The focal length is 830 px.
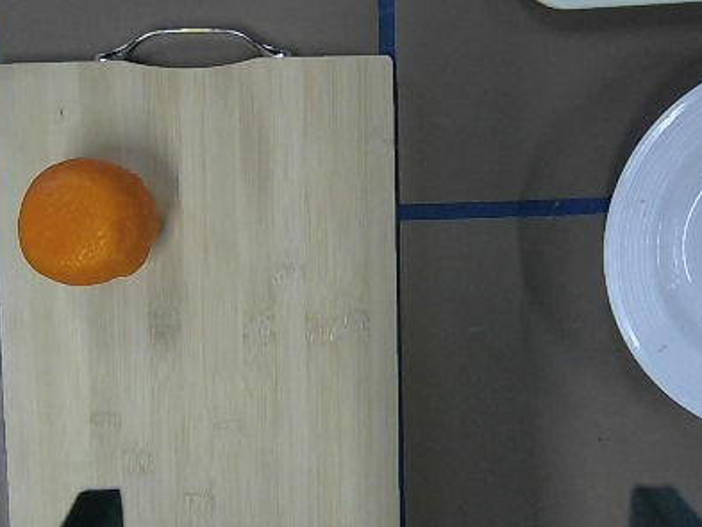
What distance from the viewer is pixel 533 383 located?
53.0 centimetres

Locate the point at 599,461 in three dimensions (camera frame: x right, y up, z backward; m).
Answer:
(0.156, -0.124, -0.539)

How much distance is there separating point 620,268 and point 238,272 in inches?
8.89

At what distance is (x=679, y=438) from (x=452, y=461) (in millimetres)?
143

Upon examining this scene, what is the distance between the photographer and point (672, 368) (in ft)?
1.652

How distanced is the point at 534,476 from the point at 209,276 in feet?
0.790

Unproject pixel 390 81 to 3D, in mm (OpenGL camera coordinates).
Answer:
(23, 109, -490)

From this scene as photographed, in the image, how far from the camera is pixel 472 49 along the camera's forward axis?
49.8 centimetres

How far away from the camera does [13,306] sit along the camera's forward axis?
19.73 inches

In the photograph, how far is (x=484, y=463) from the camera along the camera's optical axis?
1.757 feet

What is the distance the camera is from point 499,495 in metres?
0.539

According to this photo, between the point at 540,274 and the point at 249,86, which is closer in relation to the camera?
the point at 249,86

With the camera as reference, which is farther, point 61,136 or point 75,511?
point 61,136

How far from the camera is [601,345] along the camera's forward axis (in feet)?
1.734

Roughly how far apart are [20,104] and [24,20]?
0.052 metres

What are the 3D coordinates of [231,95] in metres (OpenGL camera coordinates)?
(-0.072, 0.101, -0.487)

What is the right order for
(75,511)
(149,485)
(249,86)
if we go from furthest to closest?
(149,485), (249,86), (75,511)

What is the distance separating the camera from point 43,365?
19.95 inches

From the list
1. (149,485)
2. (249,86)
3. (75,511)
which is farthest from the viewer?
(149,485)

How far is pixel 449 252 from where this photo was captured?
0.516 metres

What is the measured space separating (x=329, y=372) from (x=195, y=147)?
160mm

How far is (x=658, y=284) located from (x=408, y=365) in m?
0.157
